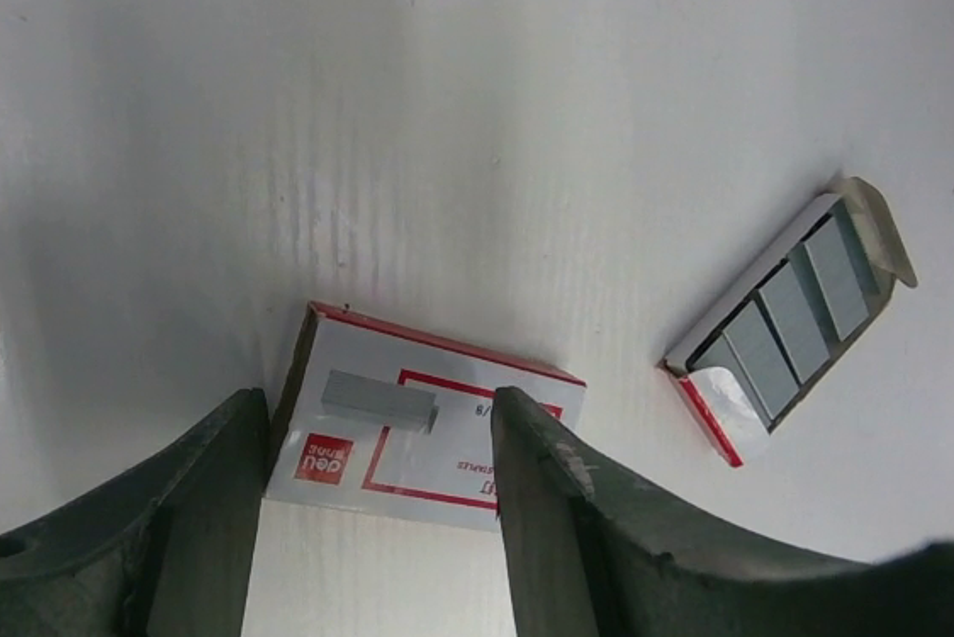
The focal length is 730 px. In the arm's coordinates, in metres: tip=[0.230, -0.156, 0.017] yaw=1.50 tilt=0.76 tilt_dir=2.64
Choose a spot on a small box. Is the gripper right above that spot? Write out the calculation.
Small box: pixel (382, 417)
Where the gripper would land: (370, 395)
Offset right in the image ≈ 0.002 m
Offset up in the image ≈ -0.006 m
Image right, in the arm's axes = (cos(yaw), sin(yaw)) = (cos(1.50), sin(1.50)) = (0.071, 0.997)
Image up, in the arm's axes = (-sin(yaw), cos(yaw)) = (-0.997, 0.071)
Move = offset right × image right + offset up × image up = 0.002 × (0.071, 0.997) + (-0.006) × (-0.997, 0.071) = (0.006, 0.002) m
Goal = tip + move = (0.230, -0.156) + (0.006, 0.002) = (0.236, -0.154) m
Distance to move = √(0.006² + 0.002²) = 0.006 m
Lined up (within 0.02 m)? 0.006 < 0.02, so yes
